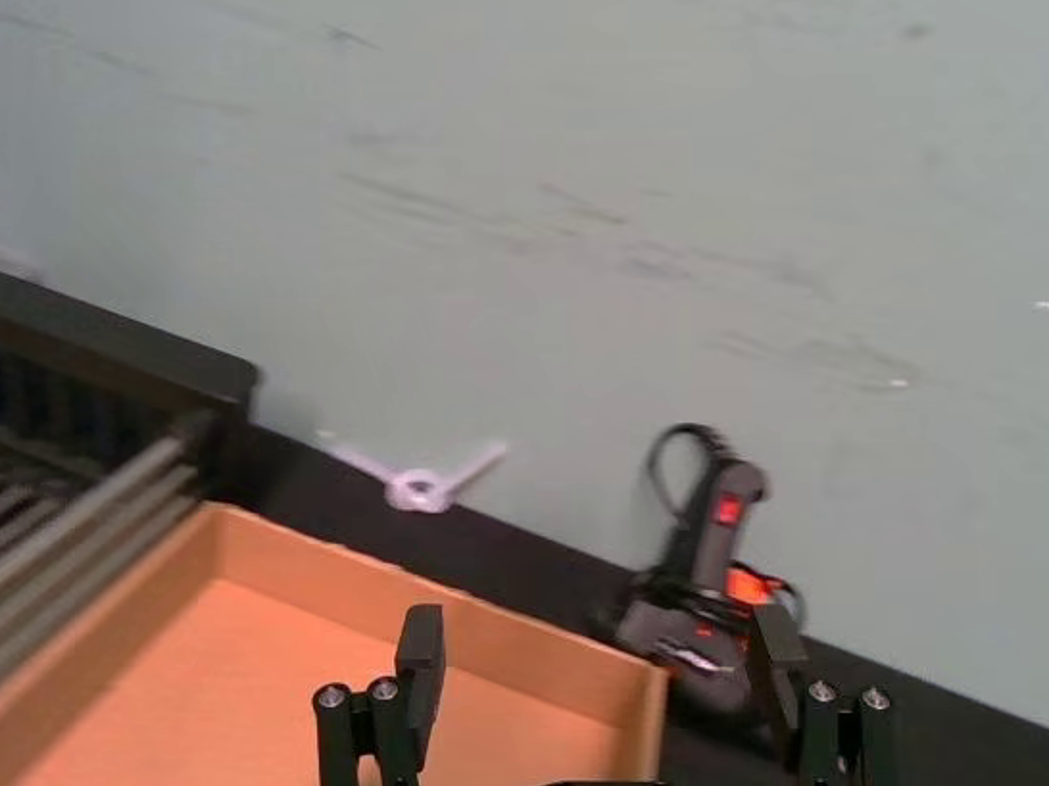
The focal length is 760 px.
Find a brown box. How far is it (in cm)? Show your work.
Position in the image: (154, 727)
Endpoints: (8, 678), (663, 678)
Size in pixels = 663 − 8 = 655 px
Actual size ≈ 22.0 cm
Depth = focal length × actual size / size in pixels = 760 × 22.0 / 655 = 25.5 cm
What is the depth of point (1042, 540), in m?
0.34
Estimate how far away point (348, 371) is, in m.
0.40
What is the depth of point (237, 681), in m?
0.29
